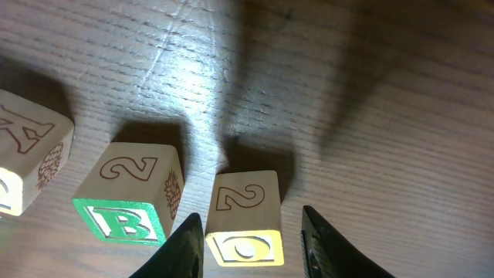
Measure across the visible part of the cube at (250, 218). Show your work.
True span ≈ 2.7 cm
Edge pixels: (207, 221), (280, 217)
Apparent span = √((280 - 207)² + (221 - 217)²) = 73 px
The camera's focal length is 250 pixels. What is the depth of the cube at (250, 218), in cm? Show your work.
Distance = focal length · true span / apparent span = 250 · 2.7 / 73 = 9.2 cm
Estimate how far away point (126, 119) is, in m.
0.100
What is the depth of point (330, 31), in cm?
7.5
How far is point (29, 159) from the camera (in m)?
0.084
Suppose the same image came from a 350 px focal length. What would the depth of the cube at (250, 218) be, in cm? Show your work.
Distance = focal length · true span / apparent span = 350 · 2.7 / 73 = 12.9 cm
